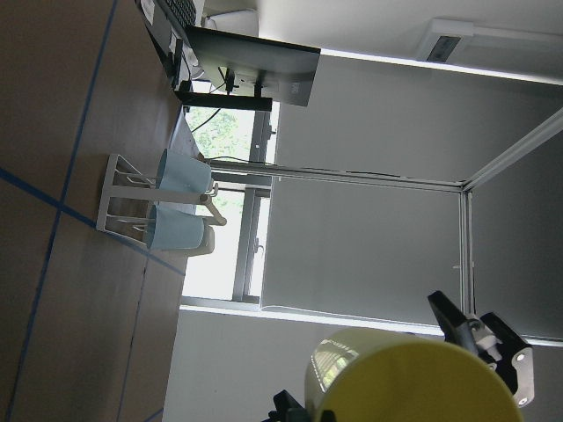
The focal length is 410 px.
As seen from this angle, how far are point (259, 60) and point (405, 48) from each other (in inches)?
77.35

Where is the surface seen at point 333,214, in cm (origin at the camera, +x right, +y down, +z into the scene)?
(32.6, 1.0, 257.1)

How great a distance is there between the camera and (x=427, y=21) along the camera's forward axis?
2407 millimetres

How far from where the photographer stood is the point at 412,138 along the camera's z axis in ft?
8.78

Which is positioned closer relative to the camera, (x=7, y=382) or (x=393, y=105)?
(x=7, y=382)

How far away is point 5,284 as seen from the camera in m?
0.46

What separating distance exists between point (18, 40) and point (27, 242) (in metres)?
0.23

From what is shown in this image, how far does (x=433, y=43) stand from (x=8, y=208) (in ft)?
8.44

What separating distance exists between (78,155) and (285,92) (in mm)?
793

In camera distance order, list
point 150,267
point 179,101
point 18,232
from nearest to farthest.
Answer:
point 18,232, point 150,267, point 179,101

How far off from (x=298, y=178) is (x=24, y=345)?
1028 mm

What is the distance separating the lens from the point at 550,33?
2.40 m

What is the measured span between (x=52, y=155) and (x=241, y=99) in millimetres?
732

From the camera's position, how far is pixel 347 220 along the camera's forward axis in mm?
2565

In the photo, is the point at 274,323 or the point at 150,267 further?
the point at 274,323

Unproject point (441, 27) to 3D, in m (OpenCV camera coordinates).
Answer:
(0.920, -1.075, 2.359)

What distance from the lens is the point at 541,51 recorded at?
2.53 meters

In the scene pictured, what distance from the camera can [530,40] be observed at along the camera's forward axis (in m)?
2.44

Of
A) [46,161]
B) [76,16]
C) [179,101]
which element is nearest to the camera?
[46,161]

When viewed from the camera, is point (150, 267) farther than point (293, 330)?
No

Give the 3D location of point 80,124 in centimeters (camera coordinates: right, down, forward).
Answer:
(-28.9, -12.8, 58.6)

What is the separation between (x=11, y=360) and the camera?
1.575 ft

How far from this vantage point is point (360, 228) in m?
2.56
